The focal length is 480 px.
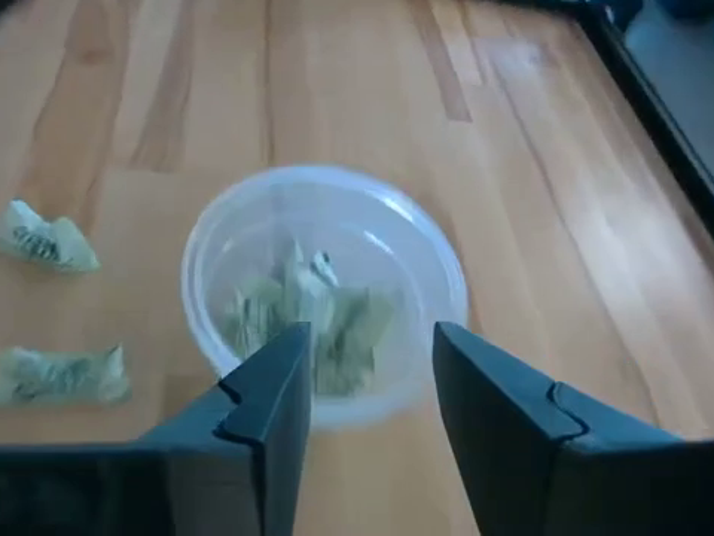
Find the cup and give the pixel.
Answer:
(325, 288)

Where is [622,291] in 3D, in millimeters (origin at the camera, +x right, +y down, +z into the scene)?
(180, 16, 335)

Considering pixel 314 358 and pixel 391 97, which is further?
pixel 391 97

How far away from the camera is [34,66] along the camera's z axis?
30.5 cm

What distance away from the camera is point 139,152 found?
11.41 inches

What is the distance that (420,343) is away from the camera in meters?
0.197

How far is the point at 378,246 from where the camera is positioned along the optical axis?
224mm

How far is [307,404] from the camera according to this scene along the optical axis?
94mm

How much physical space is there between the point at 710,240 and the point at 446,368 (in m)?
0.397

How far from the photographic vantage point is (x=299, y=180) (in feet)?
0.659

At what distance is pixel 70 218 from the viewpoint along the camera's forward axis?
0.254 meters

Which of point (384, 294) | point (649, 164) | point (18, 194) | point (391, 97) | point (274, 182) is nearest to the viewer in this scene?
point (274, 182)

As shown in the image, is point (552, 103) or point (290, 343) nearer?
point (290, 343)

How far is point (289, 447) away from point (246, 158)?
0.258m

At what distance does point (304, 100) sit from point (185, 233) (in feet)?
0.482

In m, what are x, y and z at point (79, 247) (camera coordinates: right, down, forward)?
(-0.140, -0.010, 0.239)

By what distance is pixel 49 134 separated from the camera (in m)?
0.279
